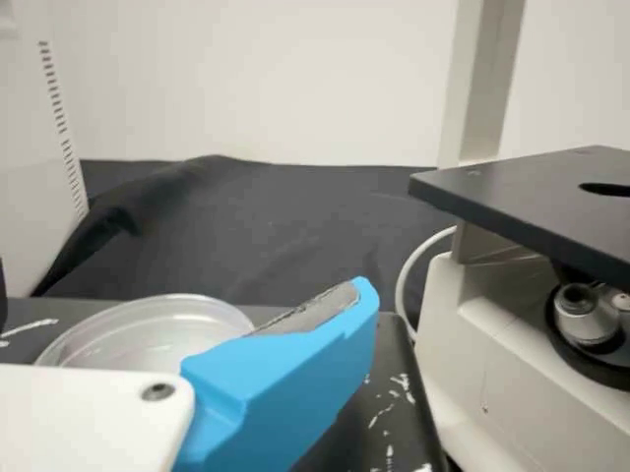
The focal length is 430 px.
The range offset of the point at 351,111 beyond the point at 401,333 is 64 cm.
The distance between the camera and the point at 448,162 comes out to 30 cm.
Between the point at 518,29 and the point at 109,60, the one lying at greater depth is the point at 109,60.
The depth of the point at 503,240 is 26 cm.
